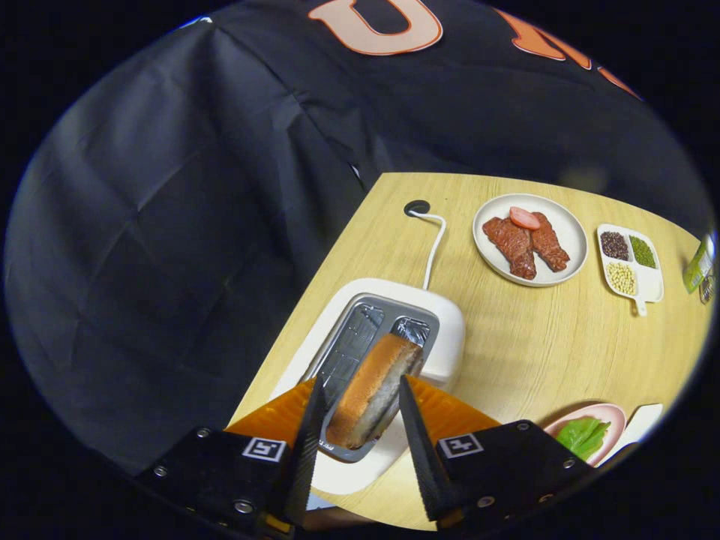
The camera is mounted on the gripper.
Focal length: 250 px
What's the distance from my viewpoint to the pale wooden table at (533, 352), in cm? Approximately 25.2 cm.
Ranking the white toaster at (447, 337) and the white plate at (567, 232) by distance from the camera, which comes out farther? The white plate.
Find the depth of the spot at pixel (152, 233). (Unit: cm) Approximately 47.5 cm.
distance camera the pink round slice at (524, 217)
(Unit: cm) Approximately 34.2 cm.
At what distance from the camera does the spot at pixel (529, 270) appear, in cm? Approximately 30.2 cm.
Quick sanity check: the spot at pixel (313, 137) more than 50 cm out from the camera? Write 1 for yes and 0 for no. 1
